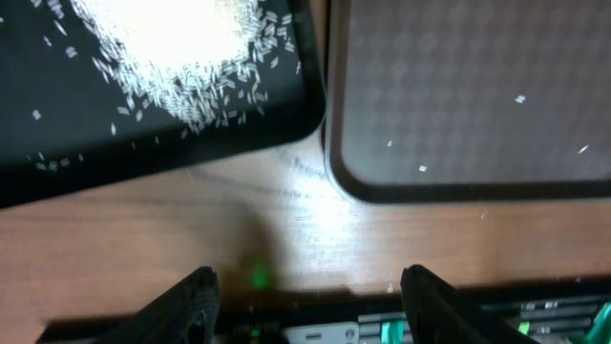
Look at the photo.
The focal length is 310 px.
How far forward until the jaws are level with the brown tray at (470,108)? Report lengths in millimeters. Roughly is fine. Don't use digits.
one hundred sixty-one millimetres
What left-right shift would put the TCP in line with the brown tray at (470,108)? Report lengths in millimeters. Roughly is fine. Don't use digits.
right: one hundred twenty-four millimetres
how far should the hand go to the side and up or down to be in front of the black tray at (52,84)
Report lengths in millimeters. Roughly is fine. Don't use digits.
left: one hundred sixty-nine millimetres; up: thirty-five millimetres
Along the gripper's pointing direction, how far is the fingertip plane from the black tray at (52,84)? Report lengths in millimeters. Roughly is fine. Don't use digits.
one hundred thirty-seven millimetres
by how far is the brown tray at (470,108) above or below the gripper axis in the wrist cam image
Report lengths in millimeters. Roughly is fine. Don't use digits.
up: thirteen millimetres
